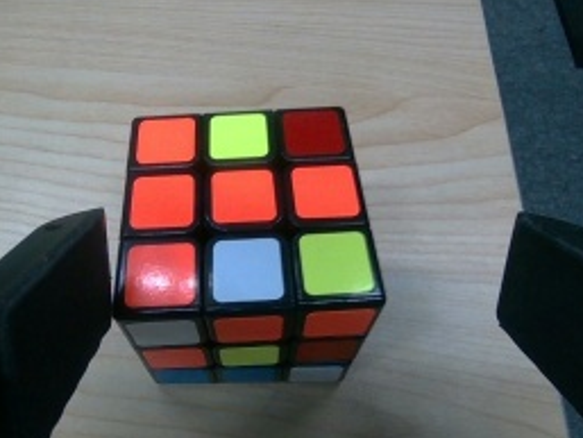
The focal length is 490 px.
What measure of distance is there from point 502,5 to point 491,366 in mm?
1366

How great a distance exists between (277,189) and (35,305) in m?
0.055

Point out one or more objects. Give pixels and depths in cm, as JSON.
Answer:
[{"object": "cube", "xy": [246, 239], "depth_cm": 10.0}, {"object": "bench", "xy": [3, 80], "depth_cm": 20.9}]

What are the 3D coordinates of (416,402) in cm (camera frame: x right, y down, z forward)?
(3.6, 5.3, 14.6)

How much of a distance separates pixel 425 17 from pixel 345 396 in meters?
0.185

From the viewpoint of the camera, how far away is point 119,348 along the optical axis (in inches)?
5.87

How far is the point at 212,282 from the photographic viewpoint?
0.095 meters

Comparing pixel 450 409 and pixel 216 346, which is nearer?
pixel 216 346

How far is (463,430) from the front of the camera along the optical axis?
5.64 inches

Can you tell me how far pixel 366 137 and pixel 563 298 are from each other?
0.426 feet

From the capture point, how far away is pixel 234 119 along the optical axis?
12.0 cm

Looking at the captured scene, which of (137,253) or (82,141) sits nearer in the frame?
(137,253)

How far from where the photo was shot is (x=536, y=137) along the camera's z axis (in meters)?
1.053

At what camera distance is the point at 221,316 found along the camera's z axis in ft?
0.326

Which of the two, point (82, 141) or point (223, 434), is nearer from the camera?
point (223, 434)

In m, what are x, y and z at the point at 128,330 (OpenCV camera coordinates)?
(-0.031, 0.021, 0.093)

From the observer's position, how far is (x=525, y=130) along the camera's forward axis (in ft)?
3.485

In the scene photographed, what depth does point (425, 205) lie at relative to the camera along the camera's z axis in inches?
7.24
